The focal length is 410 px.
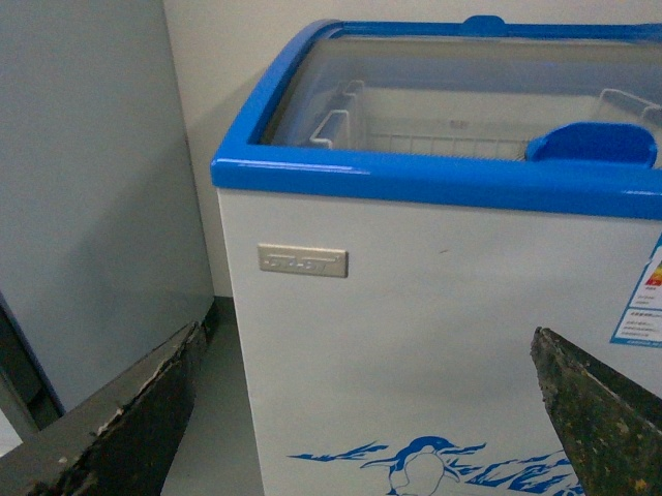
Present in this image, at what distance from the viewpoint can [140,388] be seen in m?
0.07

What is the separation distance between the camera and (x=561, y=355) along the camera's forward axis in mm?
90

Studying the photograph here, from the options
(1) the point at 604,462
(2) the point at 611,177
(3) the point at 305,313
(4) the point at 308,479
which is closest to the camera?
(1) the point at 604,462

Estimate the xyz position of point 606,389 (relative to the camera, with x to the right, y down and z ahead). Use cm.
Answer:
(5.2, 2.5, 7.7)

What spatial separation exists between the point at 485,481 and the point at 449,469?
4.2 cm

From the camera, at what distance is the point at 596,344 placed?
314 mm

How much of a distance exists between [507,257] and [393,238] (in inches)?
3.13

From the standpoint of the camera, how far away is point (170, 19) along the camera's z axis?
2.513ft

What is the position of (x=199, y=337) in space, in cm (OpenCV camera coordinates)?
(-3.1, 2.0, 9.7)

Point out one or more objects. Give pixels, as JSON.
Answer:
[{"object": "plain grey-white cabinet", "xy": [83, 196]}]

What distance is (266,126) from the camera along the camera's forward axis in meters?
0.33

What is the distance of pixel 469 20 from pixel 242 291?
61.9cm

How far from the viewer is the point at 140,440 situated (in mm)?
73

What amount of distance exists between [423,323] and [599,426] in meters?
0.25

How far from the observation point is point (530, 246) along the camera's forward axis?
0.28m

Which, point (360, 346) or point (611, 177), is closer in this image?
point (611, 177)

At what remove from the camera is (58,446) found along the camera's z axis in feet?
0.20

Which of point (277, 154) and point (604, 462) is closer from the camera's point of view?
point (604, 462)
